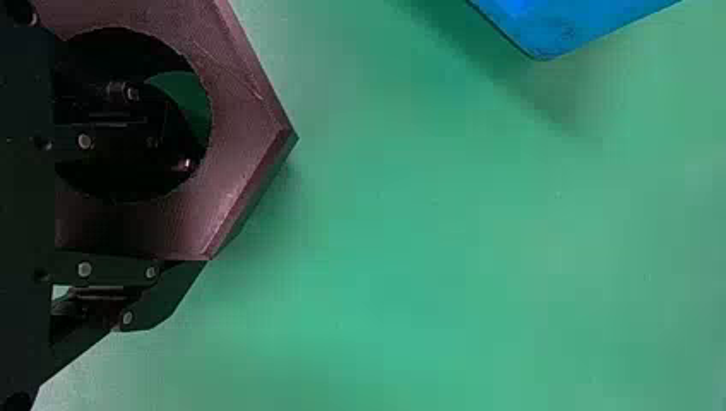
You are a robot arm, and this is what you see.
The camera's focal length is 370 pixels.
foreground pick, the blue bin at (574,24) vs the point at (622,329): blue bin at (574,24)
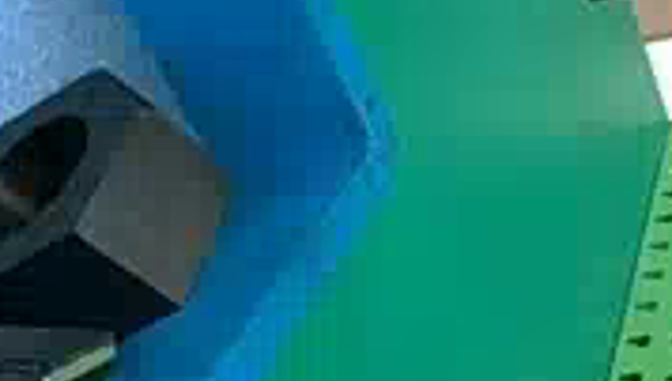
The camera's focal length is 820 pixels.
foreground pick, the bin at (322,58) vs the nut at (126,201): nut
